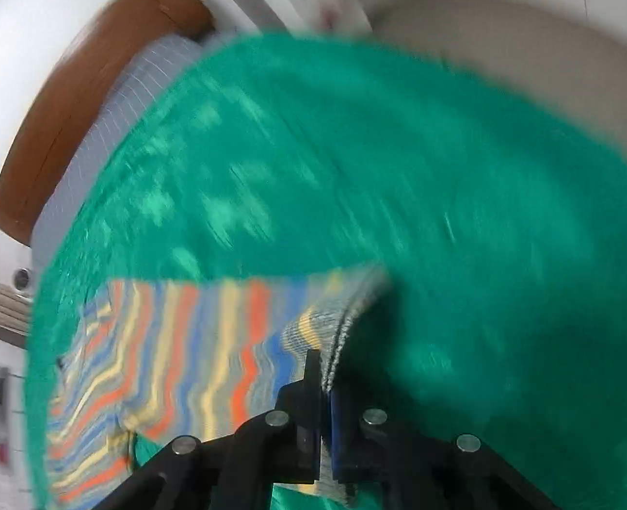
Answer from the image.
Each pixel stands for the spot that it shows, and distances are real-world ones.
* **point (128,168) → point (491,368) length:** 27 inches.
* **viewer distance to point (424,230):** 6 inches.
* **range to point (468,316):** 5 inches.
* **point (278,179) distance from viewpoint:** 9 inches.
* **point (217,297) depth from viewpoint:** 8 inches.
